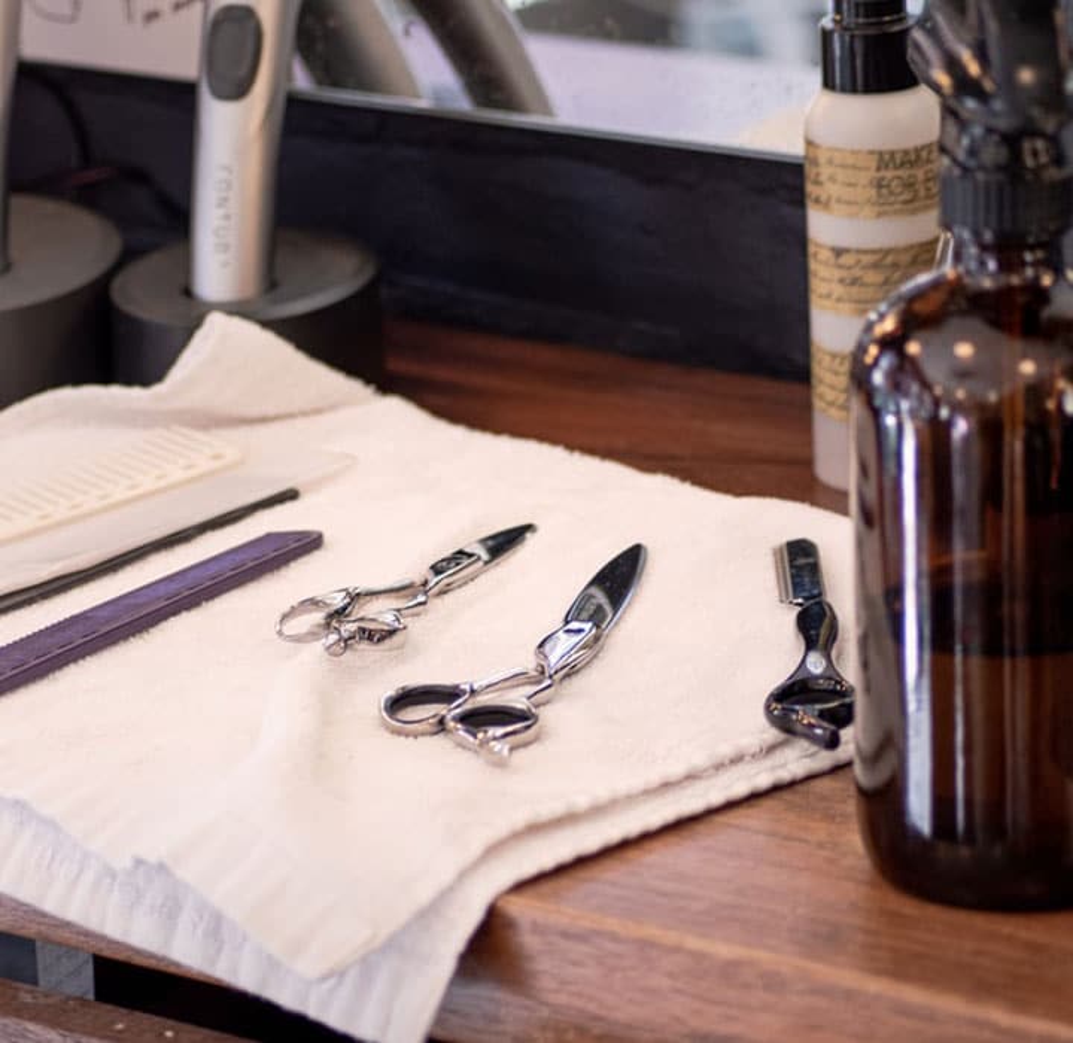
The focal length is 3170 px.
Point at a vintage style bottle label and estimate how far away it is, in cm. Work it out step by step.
Position in the image: (872, 181)
Edge pixels: (805, 181), (938, 181)
Apparent span = 938 - 805 = 133 px
Physical span ≈ 5.4 cm
Depth = focal length * physical span / apparent span = 3170 * 5.4 / 133 = 128.7 cm
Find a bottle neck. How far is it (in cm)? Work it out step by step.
Position in the image: (1006, 260)
Edge pixels: (953, 254), (1063, 265)
Apparent span = sqrt((1063 - 953)^2 + (265 - 254)^2) = 111 px
Physical span ≈ 3.5 cm
Depth = focal length * physical span / apparent span = 3170 * 3.5 / 111 = 100.0 cm
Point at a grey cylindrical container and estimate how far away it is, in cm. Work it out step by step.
Position in the image: (288, 309)
Edge pixels: (115, 318), (377, 297)
Apparent span = sqrt((377 - 115)^2 + (318 - 297)^2) = 263 px
Physical span ≈ 12.3 cm
Depth = focal length * physical span / apparent span = 3170 * 12.3 / 263 = 148.3 cm
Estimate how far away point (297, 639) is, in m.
1.219
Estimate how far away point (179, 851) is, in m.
1.067
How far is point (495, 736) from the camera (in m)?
1.120
